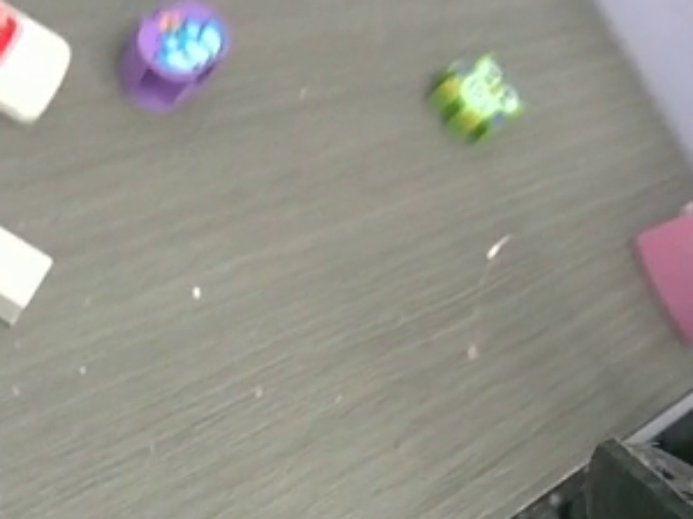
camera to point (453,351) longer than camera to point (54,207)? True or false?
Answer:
true
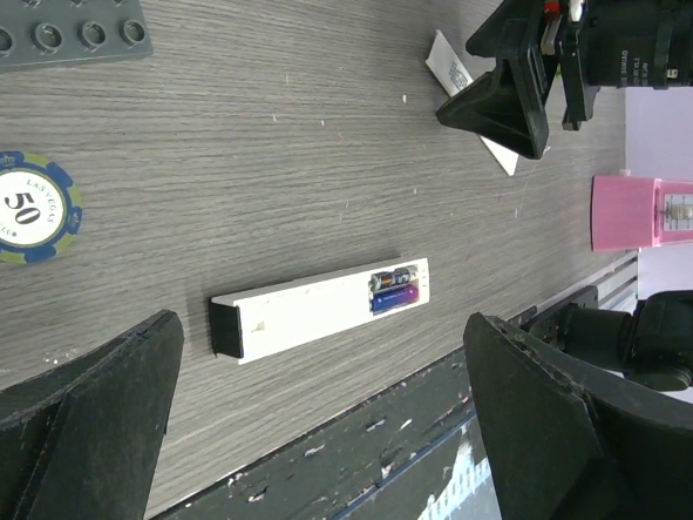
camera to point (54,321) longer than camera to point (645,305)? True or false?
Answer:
false
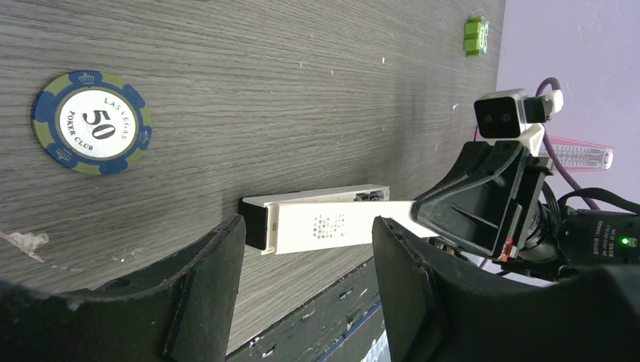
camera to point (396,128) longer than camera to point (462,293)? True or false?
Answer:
true
